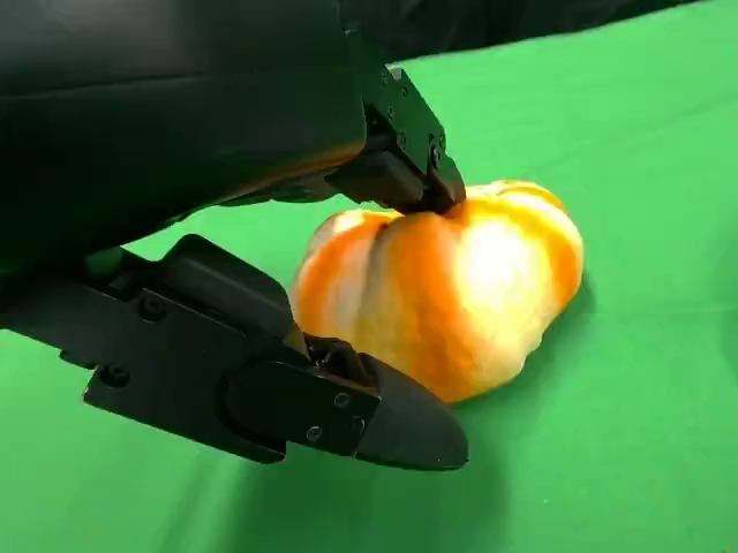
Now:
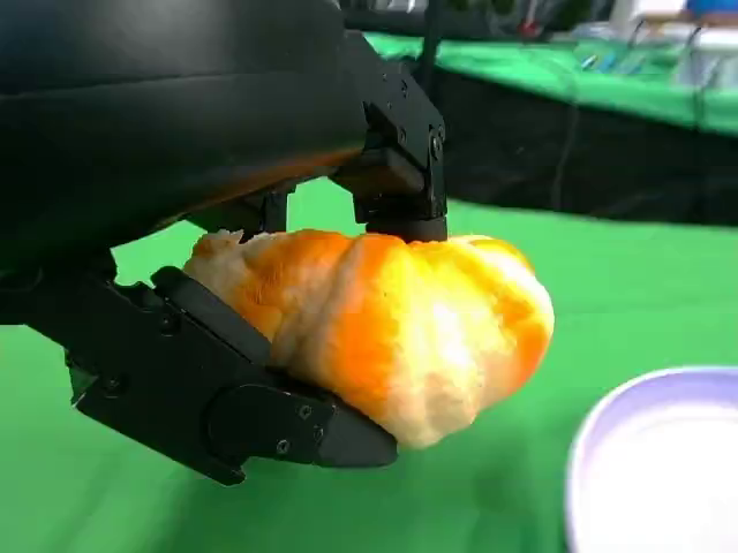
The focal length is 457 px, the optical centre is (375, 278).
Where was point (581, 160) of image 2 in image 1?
out of view
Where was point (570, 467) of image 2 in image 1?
out of view
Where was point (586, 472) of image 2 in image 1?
out of view
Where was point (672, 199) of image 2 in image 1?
out of view
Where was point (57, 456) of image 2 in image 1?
hidden
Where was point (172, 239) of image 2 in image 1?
hidden
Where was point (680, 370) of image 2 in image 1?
out of view
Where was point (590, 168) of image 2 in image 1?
out of view
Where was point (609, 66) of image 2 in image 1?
out of view
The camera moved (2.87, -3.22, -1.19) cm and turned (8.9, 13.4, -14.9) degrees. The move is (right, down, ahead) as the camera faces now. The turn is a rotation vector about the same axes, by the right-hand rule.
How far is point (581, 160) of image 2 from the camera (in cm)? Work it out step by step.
Match in image 1: out of view, so can't triangulate
Depth by eye ≈ 71.3 cm
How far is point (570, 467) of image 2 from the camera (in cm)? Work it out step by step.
Match in image 1: out of view, so can't triangulate
Depth by eye ≈ 16.4 cm
